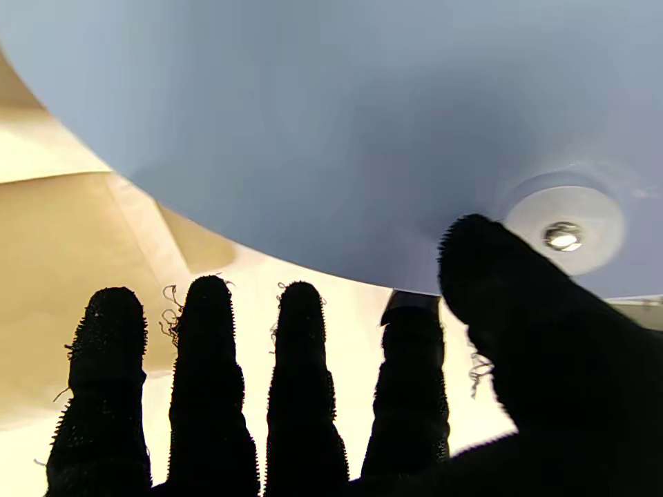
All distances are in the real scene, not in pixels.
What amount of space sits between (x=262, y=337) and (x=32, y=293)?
0.243 metres

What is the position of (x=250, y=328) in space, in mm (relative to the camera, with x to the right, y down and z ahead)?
(-99, 96, 449)

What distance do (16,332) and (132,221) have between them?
0.470 ft

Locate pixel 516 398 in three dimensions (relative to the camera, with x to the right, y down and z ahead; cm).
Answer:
(3.0, 2.5, 6.6)

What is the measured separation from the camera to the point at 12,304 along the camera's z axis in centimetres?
30.3

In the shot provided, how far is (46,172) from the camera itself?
1.078ft

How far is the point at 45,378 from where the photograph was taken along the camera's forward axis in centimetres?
31.0

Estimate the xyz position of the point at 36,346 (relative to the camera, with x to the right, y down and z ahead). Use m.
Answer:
(-0.264, 0.087, 0.310)

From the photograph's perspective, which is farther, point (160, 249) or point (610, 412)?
point (160, 249)

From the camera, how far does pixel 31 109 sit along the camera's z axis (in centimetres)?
30.8

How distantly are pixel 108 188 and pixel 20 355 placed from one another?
173 mm

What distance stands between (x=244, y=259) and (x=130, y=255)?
0.428 ft

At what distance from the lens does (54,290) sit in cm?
32.5

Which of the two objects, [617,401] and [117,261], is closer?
[617,401]

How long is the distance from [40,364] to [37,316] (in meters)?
0.042

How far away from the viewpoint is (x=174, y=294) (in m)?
0.395

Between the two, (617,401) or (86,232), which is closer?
(617,401)

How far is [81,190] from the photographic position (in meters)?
0.349

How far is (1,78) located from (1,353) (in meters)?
0.224

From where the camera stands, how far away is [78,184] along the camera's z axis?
1.142ft

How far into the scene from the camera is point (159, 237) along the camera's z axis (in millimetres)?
390
